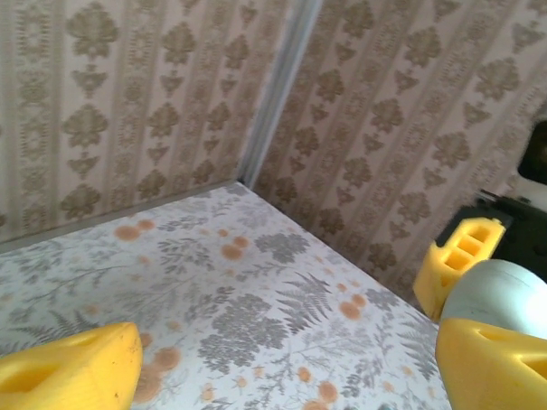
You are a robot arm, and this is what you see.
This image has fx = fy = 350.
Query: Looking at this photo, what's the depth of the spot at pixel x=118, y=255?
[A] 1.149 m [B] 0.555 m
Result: B
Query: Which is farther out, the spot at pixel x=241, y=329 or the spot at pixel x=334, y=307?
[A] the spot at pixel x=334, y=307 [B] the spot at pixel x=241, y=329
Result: A
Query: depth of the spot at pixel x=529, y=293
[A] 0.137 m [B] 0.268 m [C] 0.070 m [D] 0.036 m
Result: A
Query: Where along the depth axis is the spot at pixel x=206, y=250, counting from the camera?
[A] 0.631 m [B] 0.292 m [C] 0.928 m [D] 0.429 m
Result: A
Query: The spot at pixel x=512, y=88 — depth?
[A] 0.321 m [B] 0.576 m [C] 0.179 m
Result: B
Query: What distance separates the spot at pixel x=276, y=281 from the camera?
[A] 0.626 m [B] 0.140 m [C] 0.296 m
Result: A
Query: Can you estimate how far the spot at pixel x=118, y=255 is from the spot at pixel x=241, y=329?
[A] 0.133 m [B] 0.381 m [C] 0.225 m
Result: C
